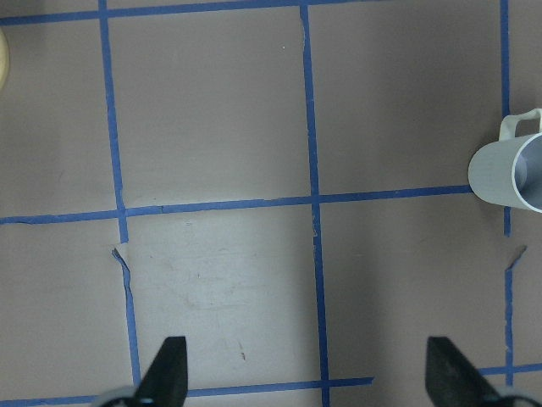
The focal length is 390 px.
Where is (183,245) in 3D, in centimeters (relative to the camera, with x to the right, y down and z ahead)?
(-11.4, 5.3, 48.9)

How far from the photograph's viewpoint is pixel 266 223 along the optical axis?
1.602 feet

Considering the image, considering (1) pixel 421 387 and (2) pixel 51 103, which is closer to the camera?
(2) pixel 51 103

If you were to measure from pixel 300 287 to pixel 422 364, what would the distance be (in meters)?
0.188

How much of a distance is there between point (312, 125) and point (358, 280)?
0.661 feet

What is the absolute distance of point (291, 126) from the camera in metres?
0.479

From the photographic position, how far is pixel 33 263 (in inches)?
19.26

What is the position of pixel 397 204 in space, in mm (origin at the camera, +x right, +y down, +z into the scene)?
(153, 2, 488)

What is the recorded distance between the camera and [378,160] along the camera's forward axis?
0.483 meters

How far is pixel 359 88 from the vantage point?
47.6 centimetres

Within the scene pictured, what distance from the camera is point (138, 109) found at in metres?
0.476

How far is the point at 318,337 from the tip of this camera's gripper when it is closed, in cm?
36.1

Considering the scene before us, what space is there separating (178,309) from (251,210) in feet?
0.512

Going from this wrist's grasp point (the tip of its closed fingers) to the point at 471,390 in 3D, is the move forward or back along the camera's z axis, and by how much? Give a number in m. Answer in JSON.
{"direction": "back", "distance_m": 0.048}

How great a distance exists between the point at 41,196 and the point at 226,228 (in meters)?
0.232

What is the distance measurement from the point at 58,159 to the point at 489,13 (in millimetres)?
552

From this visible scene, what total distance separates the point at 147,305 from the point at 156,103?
25.2 centimetres

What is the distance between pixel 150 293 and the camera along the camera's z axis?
19.45 inches

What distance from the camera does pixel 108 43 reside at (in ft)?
1.539

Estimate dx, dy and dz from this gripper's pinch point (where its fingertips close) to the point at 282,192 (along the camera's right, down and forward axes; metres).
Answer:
(-0.002, -0.072, 0.325)

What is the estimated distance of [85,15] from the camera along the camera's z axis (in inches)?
18.35

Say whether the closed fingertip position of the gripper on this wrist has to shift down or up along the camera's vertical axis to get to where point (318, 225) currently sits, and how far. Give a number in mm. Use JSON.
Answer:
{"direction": "up", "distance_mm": 30}

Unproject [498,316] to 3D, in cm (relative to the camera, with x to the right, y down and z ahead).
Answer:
(28.7, 14.6, 50.1)

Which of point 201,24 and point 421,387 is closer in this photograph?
point 201,24
